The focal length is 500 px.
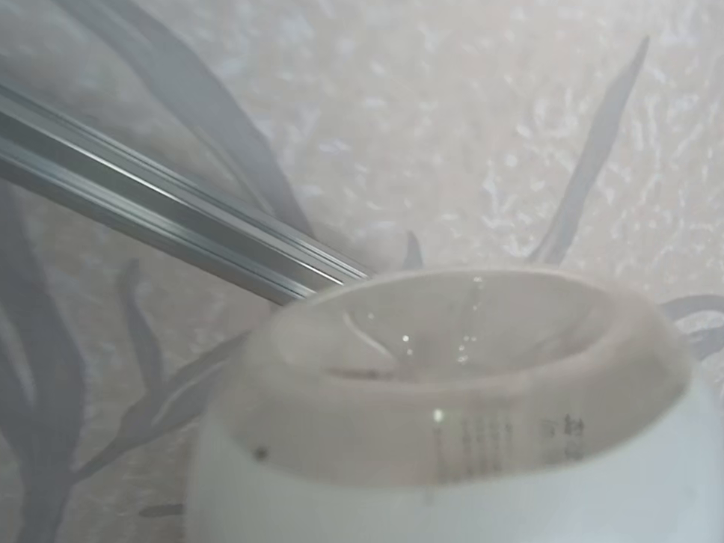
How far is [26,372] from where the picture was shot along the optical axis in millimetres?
369

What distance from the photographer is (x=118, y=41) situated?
0.277 metres

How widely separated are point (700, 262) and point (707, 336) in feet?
0.238

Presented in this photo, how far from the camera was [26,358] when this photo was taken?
0.364 m

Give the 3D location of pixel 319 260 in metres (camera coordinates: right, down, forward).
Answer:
(-0.021, -0.005, 0.302)

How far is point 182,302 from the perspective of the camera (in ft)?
1.135

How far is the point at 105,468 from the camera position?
41.3cm

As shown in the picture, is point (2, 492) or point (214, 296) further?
point (2, 492)

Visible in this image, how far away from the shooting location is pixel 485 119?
0.942ft

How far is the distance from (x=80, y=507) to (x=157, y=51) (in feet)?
1.068

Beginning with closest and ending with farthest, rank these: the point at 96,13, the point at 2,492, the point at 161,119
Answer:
the point at 96,13 < the point at 161,119 < the point at 2,492

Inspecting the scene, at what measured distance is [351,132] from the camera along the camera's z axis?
294mm

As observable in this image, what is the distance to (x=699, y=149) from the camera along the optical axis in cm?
28.9

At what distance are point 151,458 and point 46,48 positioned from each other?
0.851ft

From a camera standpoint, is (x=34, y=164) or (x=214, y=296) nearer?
(x=34, y=164)

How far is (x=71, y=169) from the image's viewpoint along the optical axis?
27.1cm

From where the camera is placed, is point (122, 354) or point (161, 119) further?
point (122, 354)

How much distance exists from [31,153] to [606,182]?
29.9 centimetres

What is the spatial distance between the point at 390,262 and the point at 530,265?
0.314ft

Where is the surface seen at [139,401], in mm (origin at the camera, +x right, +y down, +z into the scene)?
(-144, 84, 384)

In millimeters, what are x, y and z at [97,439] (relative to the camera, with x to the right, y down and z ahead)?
(-176, 111, 398)

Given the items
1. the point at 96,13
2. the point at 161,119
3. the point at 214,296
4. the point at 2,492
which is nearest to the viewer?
the point at 96,13

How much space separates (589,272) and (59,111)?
1.014 ft
